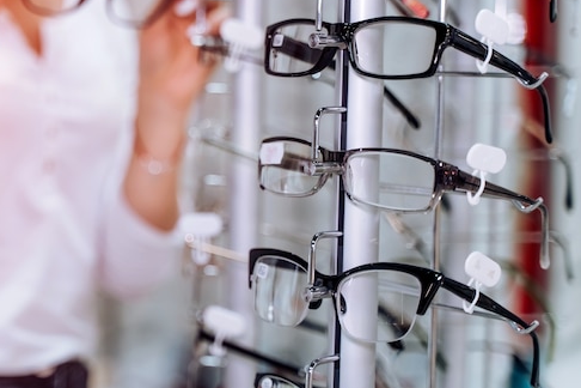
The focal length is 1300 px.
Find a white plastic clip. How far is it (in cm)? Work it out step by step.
Location: (483, 165)
Opposite edges: (471, 204), (490, 145)
Size in the image = sqrt((490 - 471)^2 + (204 - 145)^2) = 62 px
Physical size: about 3.7 cm
Depth = focal length * physical size / size in the image = 1300 * 3.7 / 62 = 77.6 cm
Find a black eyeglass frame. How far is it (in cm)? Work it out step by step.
Location: (441, 42)
Opposite edges: (267, 35), (546, 76)
Size in the image = sqrt((546 - 267)^2 + (76 - 35)^2) = 282 px
Physical size: about 16.3 cm
Depth = focal length * physical size / size in the image = 1300 * 16.3 / 282 = 75.1 cm
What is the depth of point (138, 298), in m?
1.122
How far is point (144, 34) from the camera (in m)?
1.098
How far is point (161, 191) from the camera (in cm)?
111.9
